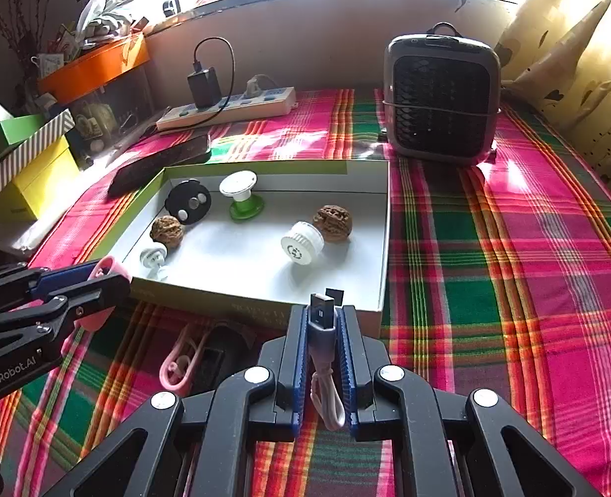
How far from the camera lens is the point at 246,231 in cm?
26.3

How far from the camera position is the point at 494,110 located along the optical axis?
0.227m

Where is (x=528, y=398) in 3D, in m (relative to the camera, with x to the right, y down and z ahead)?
(0.130, 0.091, 0.129)

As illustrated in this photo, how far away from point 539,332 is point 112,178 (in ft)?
1.818

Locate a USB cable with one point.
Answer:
(322,327)

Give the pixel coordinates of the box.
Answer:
(385,222)

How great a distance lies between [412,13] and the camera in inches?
15.88

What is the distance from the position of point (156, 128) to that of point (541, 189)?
64.4 cm

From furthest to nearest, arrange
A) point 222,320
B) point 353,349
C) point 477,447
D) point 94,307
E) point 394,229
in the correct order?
1. point 394,229
2. point 222,320
3. point 94,307
4. point 353,349
5. point 477,447

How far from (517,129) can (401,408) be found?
45.4cm

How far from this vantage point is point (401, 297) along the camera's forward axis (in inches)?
7.74

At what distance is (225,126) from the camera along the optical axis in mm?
456

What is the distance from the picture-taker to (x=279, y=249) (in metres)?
0.242

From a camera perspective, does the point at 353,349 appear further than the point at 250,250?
No

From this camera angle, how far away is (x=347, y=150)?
1.109ft

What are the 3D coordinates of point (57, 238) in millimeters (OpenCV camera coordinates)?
(-352, -10, 326)

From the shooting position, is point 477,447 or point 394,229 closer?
point 477,447

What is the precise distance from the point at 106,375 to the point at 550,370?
0.309 m

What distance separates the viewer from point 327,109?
0.443 m
